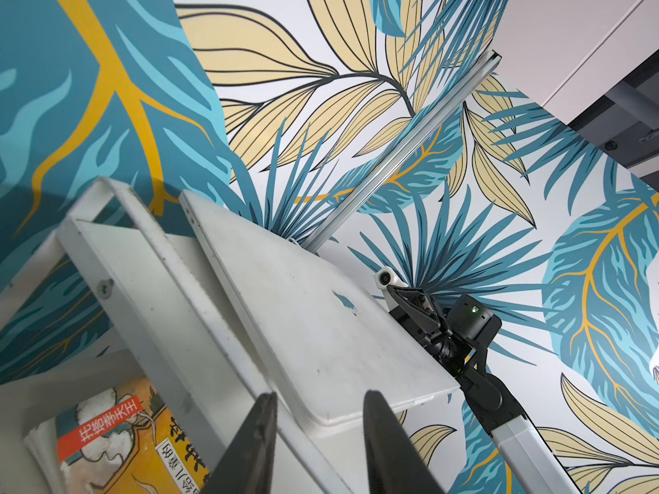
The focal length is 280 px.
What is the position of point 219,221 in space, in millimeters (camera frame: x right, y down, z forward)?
(-86, -18, 211)

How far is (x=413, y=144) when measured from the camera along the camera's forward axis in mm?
660

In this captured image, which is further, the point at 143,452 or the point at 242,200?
the point at 242,200

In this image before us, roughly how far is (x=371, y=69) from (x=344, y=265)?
1.363 ft

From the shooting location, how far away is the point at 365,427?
87mm

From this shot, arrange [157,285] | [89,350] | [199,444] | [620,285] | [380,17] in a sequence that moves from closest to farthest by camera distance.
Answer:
[199,444] < [157,285] < [380,17] < [89,350] < [620,285]

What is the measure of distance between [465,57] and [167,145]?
62.2 centimetres

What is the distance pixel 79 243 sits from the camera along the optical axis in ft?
0.39

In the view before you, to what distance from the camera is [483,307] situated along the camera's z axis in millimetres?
430

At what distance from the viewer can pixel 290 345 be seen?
13.7 centimetres

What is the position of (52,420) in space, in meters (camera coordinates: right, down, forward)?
(-0.176, 0.103, 0.169)

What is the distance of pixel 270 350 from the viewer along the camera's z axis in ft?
0.41

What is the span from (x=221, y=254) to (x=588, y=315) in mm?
731

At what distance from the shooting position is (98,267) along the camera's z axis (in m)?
0.12

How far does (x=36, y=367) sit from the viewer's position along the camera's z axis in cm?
29.1

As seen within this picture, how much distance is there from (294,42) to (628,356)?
785mm

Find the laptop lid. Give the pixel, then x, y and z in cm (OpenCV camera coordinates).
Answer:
(308, 325), at (-1.3, 4.5, 16.9)

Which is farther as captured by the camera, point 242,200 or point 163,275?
point 242,200
